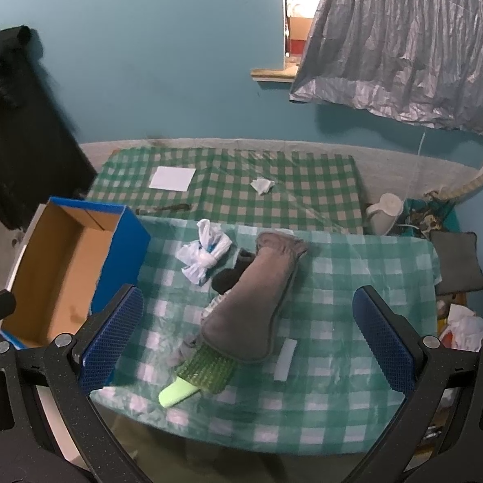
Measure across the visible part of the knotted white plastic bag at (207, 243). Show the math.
Actual span ≈ 10.2 cm
Edge pixels: (184, 275), (220, 226)
Apparent span = sqrt((220 - 184)^2 + (275 - 226)^2) = 61 px
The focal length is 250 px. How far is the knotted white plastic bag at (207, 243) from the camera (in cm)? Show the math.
Distance = focal length * actual span / apparent span = 250 * 10.2 / 61 = 41.8 cm
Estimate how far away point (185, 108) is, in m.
0.909
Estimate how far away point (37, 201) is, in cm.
91.7
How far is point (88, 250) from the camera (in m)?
0.461
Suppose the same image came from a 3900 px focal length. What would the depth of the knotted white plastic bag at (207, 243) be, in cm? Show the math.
Distance = focal length * actual span / apparent span = 3900 * 10.2 / 61 = 652.1 cm
